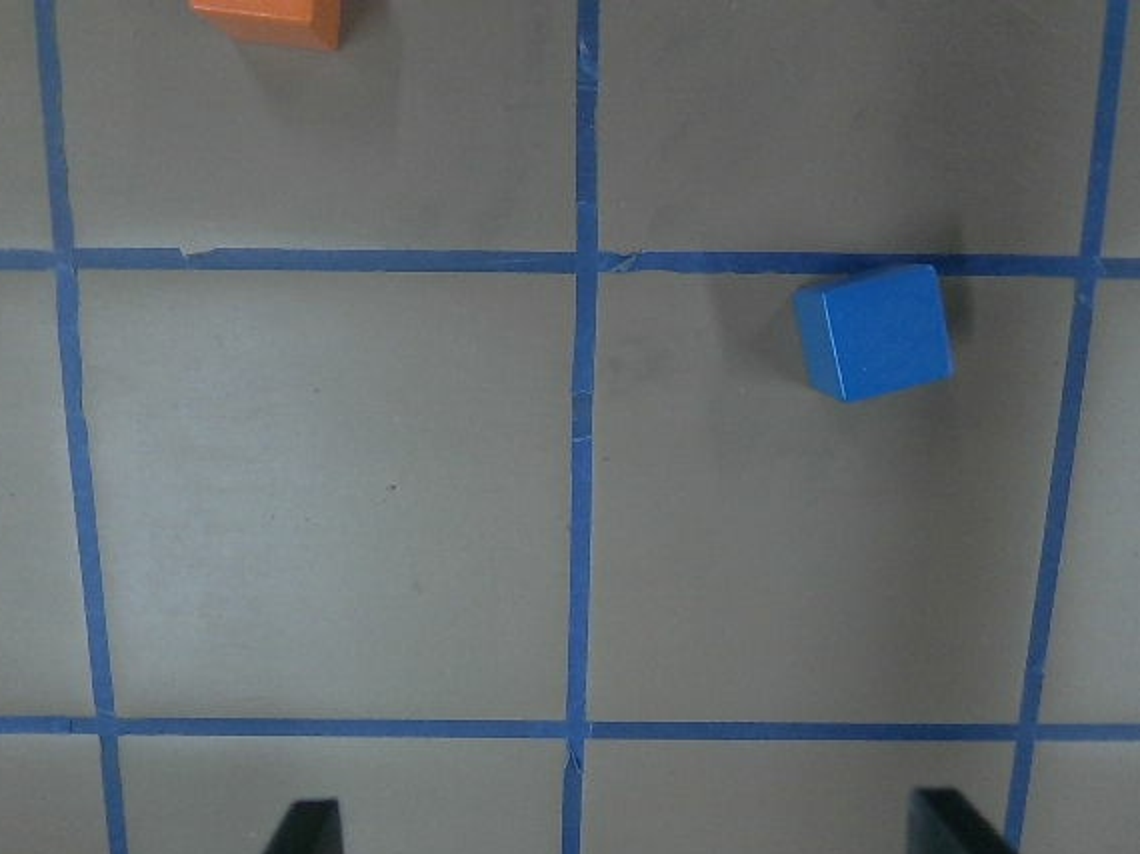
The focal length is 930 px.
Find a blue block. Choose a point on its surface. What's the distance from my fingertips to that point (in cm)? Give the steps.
Where the fingertips would meet: pixel (618, 814), depth ≈ 16.0 cm
Blue block: pixel (873, 329), depth ≈ 39.5 cm
Forward = object depth − fingertip depth = 39.5 − 16.0 = 23.5 cm
Right of the fingertips ≈ 12.5 cm
Down from the fingertips ≈ -12.2 cm
Distance = √(forward² + right² + down²) = √(23.5² + 12.5² + (-12.2)²) = 29.3 cm
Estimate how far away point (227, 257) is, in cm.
43.9
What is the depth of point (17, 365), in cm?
44.9
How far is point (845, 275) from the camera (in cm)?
44.1
